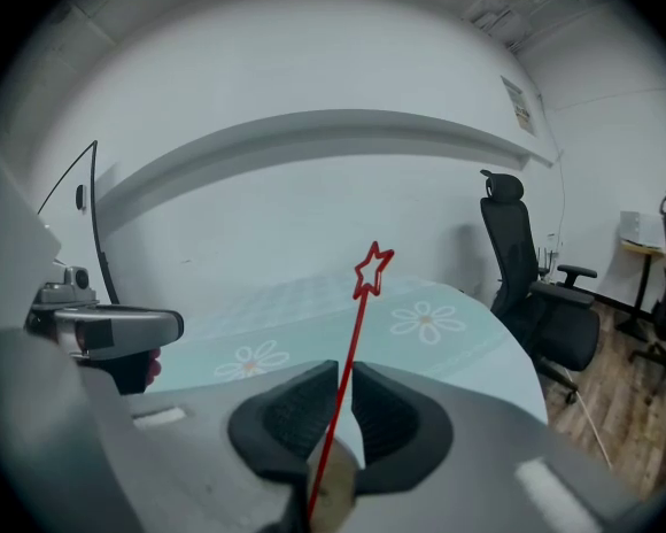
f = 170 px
- nearer the camera? the spot at (x=230, y=325) or the spot at (x=235, y=224)
A. the spot at (x=230, y=325)
B. the spot at (x=235, y=224)
- A. the spot at (x=230, y=325)
- what is distance of the spot at (x=262, y=316) to the camera
A. 28.9 inches
B. 20.6 inches
- B. 20.6 inches
- Depth estimate for the spot at (x=440, y=263), please.
A. 129.0 inches
B. 58.4 inches
C. 86.8 inches
D. 39.3 inches
- D. 39.3 inches
- From where this photo was taken, how far away is the spot at (x=322, y=269)?
A. 115.0 inches
B. 19.3 inches
C. 35.0 inches
D. 63.5 inches
- C. 35.0 inches
